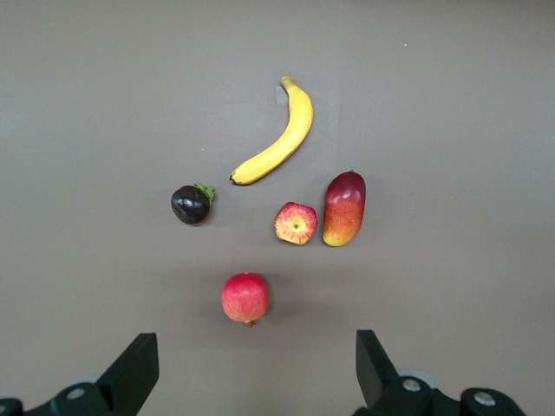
**Question:** In 3D, how far are the fingertips from the banana? Report lengths in inches. Digits only.
**Answer:** 15.4

